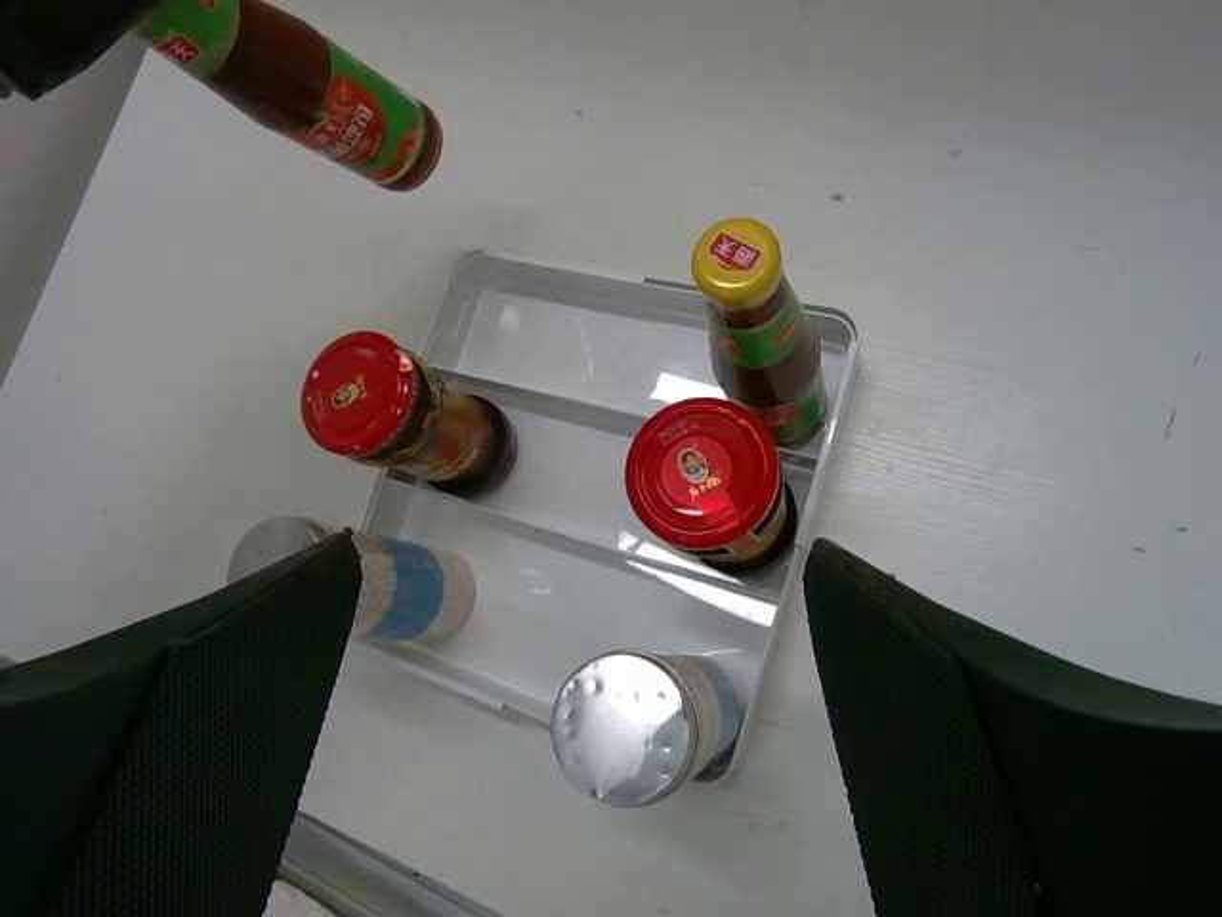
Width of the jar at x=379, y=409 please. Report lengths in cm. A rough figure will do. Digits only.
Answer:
6
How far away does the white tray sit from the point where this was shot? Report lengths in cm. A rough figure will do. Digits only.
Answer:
50
